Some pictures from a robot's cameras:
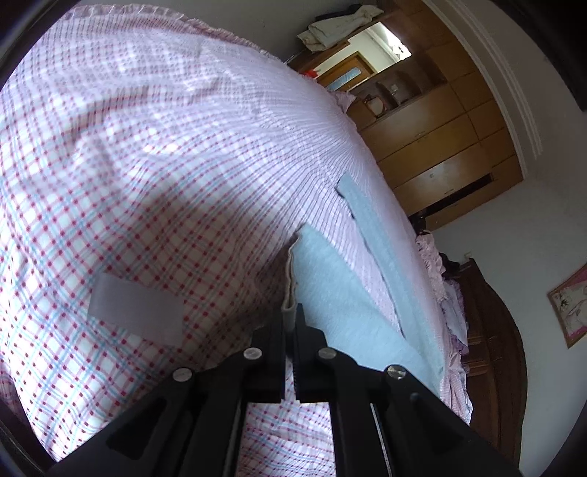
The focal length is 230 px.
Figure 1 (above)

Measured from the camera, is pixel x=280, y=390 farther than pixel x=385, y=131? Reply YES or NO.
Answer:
NO.
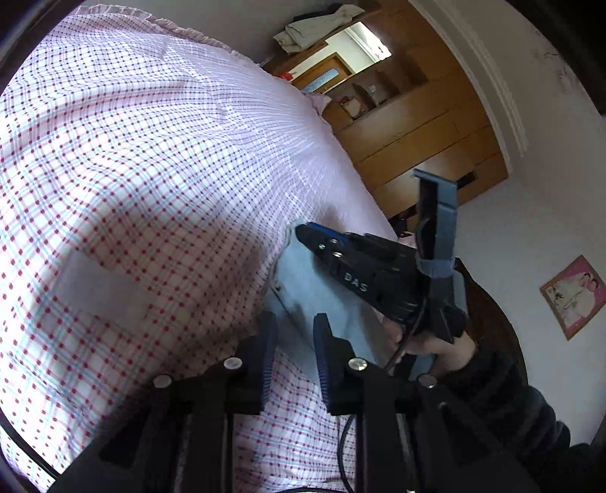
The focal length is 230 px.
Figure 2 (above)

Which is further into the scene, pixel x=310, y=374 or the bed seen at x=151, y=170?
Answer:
Pixel x=310, y=374.
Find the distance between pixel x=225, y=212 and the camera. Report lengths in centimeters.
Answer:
16 centimetres.
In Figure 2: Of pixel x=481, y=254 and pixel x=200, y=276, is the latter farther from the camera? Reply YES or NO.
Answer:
NO.
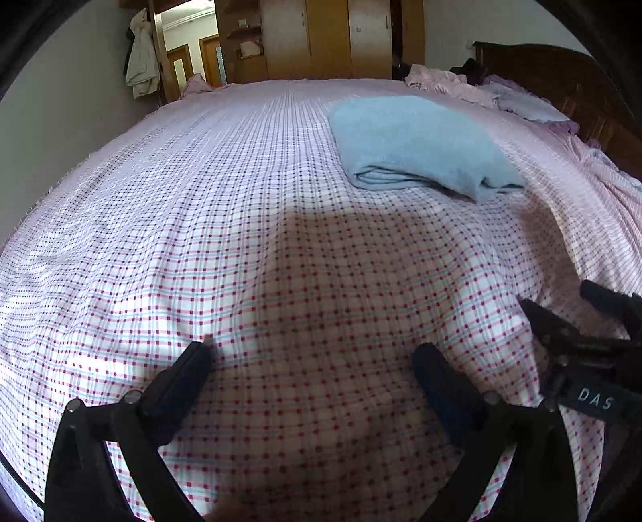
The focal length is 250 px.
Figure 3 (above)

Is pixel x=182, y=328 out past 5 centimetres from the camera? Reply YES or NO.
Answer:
YES.
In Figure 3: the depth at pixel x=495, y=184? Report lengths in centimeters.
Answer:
16 centimetres.
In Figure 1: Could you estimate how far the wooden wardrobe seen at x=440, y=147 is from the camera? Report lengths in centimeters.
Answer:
194 centimetres.
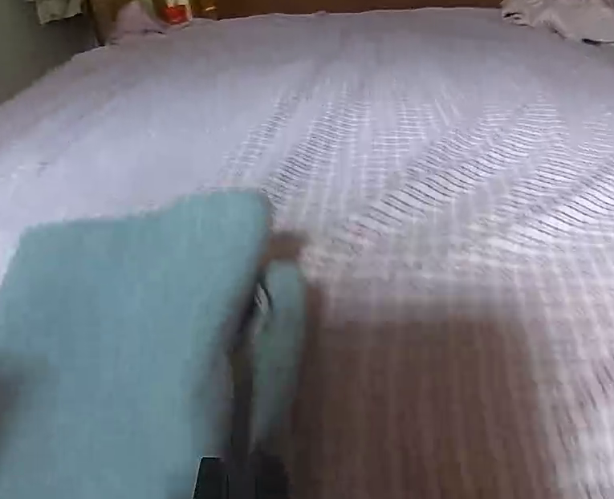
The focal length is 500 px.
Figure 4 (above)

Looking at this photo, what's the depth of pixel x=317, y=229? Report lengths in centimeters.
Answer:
30 centimetres.
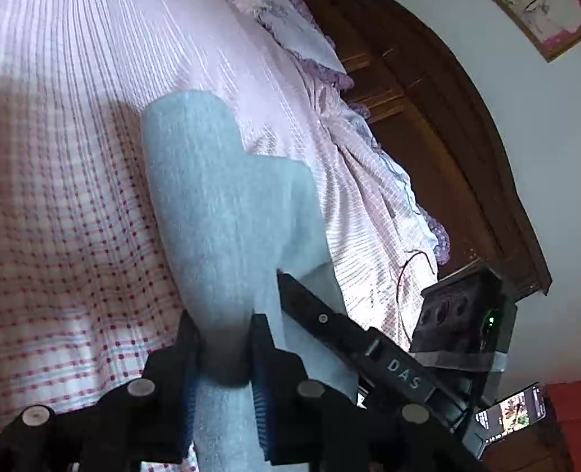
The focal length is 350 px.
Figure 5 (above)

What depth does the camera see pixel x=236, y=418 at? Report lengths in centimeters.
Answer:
13 centimetres.
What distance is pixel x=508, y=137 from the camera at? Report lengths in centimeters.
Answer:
115 centimetres.
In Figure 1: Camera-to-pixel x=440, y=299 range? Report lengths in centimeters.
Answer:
116 centimetres.
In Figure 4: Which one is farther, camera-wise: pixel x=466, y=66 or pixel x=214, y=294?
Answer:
Pixel x=466, y=66.
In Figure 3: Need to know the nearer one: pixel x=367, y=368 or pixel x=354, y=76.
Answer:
Pixel x=367, y=368.
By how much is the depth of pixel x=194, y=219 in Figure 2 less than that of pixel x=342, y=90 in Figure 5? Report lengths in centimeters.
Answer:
114 centimetres.
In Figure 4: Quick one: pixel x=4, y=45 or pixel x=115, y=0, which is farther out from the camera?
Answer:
Pixel x=115, y=0.
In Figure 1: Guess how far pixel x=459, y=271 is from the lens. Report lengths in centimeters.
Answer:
166 centimetres.
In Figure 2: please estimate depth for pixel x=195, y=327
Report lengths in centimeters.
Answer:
11 centimetres.
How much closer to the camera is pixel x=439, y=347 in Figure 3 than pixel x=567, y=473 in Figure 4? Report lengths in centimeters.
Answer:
4 centimetres.
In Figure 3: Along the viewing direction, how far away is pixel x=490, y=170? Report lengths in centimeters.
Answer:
17 centimetres.
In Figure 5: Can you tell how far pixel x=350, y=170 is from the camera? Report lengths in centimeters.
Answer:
84 centimetres.
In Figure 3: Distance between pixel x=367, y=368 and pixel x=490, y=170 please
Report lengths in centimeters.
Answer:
21 centimetres.
